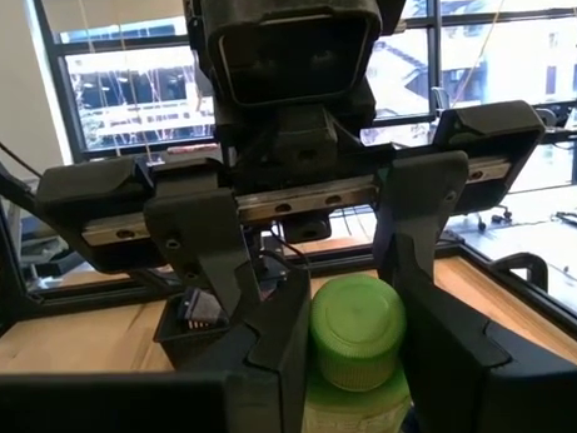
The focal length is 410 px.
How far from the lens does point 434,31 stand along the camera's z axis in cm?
338.9

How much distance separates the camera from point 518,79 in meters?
3.49

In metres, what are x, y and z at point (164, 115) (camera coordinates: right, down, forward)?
(-1.046, -0.859, 3.531)

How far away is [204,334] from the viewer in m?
0.45

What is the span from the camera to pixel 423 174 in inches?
5.51

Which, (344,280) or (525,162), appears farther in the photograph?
(525,162)

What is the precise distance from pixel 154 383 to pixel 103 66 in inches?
152.36

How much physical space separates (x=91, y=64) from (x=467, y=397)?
389.4 cm

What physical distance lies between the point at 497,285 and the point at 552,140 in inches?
84.20

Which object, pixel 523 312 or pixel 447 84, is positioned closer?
pixel 523 312

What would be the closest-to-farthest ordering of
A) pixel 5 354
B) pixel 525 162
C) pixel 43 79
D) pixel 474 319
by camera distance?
pixel 474 319
pixel 525 162
pixel 5 354
pixel 43 79

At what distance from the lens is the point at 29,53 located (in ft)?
9.97

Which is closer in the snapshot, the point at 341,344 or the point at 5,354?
the point at 341,344

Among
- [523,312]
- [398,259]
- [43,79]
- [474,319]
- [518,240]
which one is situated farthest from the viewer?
[43,79]

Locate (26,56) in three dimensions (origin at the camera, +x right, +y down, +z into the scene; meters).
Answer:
(-1.881, -1.152, 3.044)

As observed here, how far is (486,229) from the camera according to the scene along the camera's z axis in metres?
3.10

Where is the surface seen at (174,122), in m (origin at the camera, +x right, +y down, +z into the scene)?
(-0.967, -0.811, 3.550)

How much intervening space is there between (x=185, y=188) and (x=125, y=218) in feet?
0.10

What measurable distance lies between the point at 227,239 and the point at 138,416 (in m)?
0.10

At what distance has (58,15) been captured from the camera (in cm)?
319.6

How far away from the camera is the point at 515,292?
0.54 m

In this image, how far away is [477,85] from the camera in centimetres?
350.8

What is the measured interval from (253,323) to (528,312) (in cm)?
53.4
